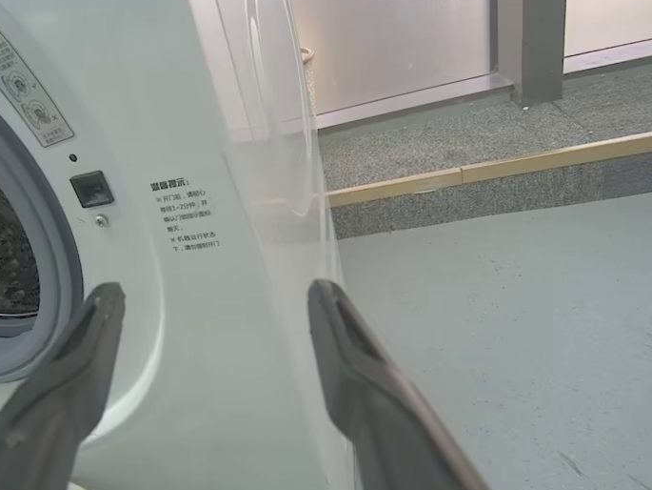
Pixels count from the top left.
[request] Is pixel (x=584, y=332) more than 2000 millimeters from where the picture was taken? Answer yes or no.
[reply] no
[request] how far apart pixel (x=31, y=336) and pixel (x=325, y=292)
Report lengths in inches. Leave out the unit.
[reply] 14.0
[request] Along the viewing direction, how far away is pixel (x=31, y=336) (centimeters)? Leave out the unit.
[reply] 35.6
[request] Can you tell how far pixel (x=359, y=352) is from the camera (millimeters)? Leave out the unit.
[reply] 91
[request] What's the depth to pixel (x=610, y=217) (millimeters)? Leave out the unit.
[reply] 989
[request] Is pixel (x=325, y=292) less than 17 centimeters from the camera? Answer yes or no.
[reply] yes
